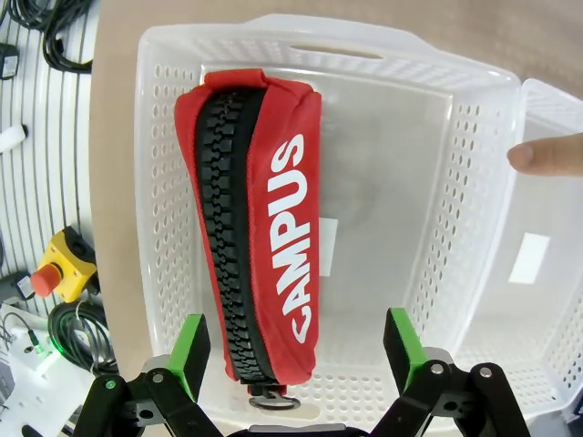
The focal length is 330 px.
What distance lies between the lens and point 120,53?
214 millimetres

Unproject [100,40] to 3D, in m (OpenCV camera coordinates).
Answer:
(-0.158, -0.150, 0.210)

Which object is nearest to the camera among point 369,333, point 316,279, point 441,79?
point 441,79

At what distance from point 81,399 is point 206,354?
1.851 ft

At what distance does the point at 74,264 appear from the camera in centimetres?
37.8

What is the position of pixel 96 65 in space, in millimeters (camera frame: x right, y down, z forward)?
(-163, -131, 217)

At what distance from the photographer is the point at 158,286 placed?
0.684 feet

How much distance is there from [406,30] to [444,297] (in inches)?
7.76

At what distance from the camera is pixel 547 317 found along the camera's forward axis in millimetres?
277

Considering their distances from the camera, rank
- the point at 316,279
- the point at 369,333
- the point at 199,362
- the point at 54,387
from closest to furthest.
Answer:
the point at 199,362 → the point at 316,279 → the point at 369,333 → the point at 54,387

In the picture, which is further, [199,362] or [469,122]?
[469,122]

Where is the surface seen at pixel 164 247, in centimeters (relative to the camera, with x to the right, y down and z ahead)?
(-8.6, 1.6, 21.0)

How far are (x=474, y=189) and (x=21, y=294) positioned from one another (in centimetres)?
64.5

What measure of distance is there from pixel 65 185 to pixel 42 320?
286 millimetres

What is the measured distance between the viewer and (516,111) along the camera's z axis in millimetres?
149

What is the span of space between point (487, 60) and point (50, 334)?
0.701 meters

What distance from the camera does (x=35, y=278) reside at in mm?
336

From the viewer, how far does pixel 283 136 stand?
0.170 metres

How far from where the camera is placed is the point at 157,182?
0.624 ft

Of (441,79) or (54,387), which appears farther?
(54,387)

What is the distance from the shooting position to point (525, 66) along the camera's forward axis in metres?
0.201

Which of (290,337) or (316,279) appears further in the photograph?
(316,279)

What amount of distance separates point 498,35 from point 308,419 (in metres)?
0.352
